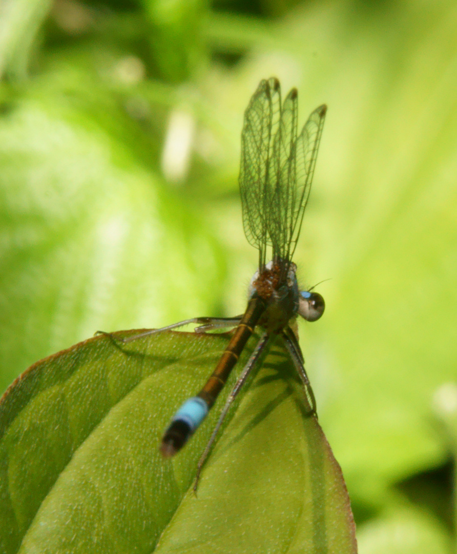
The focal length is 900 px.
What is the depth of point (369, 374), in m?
0.095
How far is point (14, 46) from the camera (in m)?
0.088
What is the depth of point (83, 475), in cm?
5.0
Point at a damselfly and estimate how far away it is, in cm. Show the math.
Location: (271, 236)
Edge pixels: (196, 485), (296, 89)
Size in the image = √((296 − 196)² + (485 − 89)²) = 408 px
True size ≈ 3.3 cm
Distance = focal length × true size ÷ size in the image = 900 × 3.3 ÷ 408 = 7.3 cm
